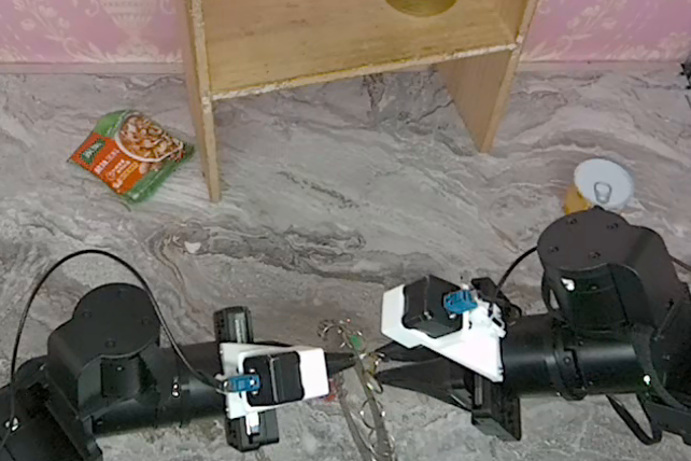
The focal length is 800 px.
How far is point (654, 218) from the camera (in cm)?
106.0
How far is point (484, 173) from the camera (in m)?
1.110
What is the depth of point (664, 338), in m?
0.475
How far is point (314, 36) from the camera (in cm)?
98.1
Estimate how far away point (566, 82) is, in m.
1.227
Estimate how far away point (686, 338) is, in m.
0.494
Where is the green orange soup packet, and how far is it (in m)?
(130, 154), 1.111 m
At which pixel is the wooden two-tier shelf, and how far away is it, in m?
(284, 31), 0.985 m
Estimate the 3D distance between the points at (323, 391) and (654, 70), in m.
0.976
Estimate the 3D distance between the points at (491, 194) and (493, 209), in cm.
2.7
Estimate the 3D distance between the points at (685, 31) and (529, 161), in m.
0.352
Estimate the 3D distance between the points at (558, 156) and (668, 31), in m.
0.303
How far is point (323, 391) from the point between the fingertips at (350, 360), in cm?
11.1
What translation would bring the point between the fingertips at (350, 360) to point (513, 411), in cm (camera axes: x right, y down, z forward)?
11.2, 2.2, -5.5
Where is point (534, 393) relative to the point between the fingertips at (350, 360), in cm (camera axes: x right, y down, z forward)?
11.8, 0.1, -8.1
